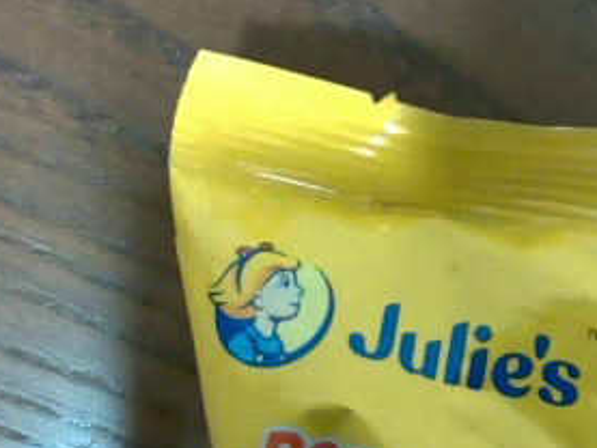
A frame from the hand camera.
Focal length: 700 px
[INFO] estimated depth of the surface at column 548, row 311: 7 centimetres
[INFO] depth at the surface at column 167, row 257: 10 centimetres
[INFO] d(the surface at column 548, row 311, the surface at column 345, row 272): 2 centimetres
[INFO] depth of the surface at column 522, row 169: 8 centimetres
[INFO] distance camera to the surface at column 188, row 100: 8 centimetres
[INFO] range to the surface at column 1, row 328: 10 centimetres
